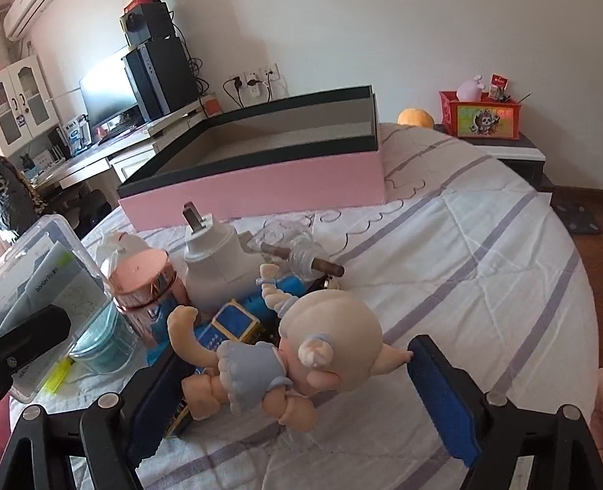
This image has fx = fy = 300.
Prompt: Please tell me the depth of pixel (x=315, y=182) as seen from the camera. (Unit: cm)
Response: 24.1

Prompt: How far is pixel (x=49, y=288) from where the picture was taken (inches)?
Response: 4.1

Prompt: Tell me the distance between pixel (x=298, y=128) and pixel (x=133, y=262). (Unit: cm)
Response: 34.9

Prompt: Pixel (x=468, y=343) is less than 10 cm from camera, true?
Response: no

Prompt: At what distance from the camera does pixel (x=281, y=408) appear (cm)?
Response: 9.0

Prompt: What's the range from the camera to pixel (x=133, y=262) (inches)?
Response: 6.7

